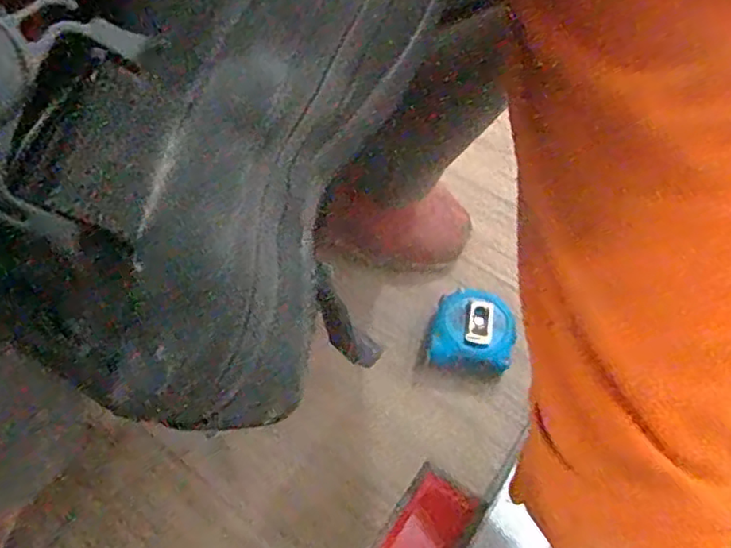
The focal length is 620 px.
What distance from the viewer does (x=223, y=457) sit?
0.413 meters

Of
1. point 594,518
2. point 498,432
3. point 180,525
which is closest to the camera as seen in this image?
point 594,518

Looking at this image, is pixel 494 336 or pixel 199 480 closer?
pixel 199 480

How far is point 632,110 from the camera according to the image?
0.651ft

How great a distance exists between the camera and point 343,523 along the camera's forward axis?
409mm

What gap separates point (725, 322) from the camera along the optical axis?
0.203 metres

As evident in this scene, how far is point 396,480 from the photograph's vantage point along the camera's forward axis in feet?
1.391

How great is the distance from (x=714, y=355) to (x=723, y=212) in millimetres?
46

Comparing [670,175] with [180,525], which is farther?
[180,525]

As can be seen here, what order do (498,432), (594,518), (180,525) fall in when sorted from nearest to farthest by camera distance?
(594,518)
(180,525)
(498,432)

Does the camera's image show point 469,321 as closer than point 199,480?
No

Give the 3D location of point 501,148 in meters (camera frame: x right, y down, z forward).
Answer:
(0.119, -0.111, 0.553)

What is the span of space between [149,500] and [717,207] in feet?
1.177

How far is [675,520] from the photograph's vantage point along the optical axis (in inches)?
8.66

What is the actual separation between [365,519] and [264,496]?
0.226 ft

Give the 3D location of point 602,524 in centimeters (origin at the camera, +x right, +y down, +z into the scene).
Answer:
(9.0, 9.5, 24.2)

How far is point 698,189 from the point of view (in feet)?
0.641

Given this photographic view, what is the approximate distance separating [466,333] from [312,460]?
0.464 ft

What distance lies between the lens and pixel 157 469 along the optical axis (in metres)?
0.401

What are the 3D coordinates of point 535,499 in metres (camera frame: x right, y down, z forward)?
(0.076, 0.101, 0.281)

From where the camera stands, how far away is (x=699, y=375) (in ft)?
0.687

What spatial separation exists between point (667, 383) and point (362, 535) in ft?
0.847

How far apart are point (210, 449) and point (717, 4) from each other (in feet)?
1.204
